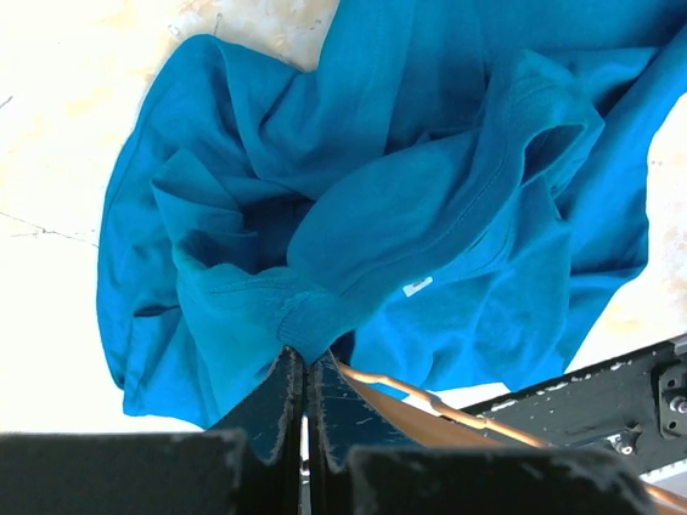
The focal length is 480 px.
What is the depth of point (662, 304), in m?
0.354
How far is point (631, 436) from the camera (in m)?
0.384
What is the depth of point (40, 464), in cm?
3.3
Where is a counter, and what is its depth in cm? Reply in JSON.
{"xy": [7, 146], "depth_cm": 25.8}
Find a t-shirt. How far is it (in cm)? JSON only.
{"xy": [421, 182], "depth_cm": 22.8}
